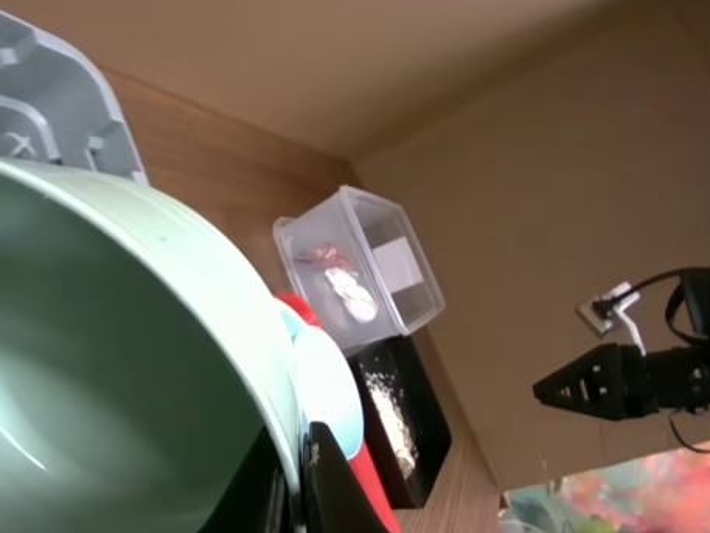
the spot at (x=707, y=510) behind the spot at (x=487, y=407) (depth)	113 cm
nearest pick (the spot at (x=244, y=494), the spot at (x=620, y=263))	the spot at (x=244, y=494)
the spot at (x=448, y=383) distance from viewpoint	110 cm
